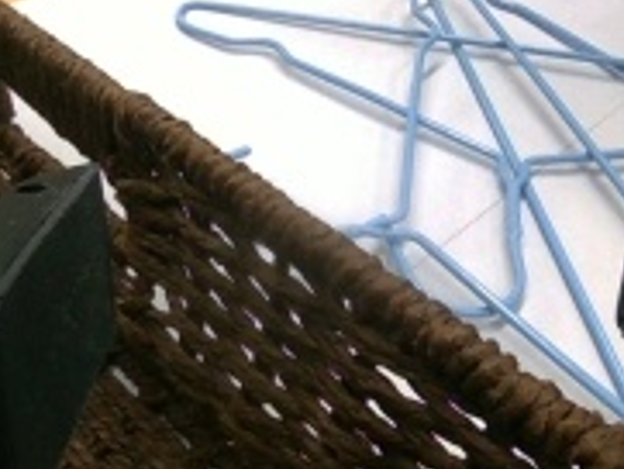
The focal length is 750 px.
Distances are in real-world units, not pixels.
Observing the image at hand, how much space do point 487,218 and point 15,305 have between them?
0.869ft

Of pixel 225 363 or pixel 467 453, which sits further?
pixel 225 363

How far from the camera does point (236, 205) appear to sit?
6.19 inches

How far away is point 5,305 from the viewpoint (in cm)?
7.6

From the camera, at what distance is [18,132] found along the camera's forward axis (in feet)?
0.83

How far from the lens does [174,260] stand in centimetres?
19.1

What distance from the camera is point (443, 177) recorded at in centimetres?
33.9

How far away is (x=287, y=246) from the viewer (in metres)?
0.15

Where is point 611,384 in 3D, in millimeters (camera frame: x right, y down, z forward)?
(106, 53, 260)

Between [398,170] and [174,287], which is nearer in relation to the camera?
[174,287]

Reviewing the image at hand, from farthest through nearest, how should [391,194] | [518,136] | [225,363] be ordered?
1. [518,136]
2. [391,194]
3. [225,363]

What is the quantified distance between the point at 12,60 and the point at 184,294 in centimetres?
8.6

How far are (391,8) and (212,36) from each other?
110mm

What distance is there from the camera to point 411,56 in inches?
16.32

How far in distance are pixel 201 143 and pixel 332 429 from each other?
2.70 inches

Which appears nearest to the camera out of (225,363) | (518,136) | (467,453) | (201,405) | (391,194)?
(467,453)

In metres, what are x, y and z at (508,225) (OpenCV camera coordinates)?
(0.083, -0.003, 0.316)

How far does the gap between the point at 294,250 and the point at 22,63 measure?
0.371 feet

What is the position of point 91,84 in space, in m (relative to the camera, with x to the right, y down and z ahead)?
(-0.054, -0.037, 0.188)

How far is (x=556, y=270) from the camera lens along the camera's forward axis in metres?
0.30

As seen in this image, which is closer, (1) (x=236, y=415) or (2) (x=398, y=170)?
(1) (x=236, y=415)

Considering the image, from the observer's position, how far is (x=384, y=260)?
0.30 m

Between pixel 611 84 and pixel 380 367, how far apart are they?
1.022 feet
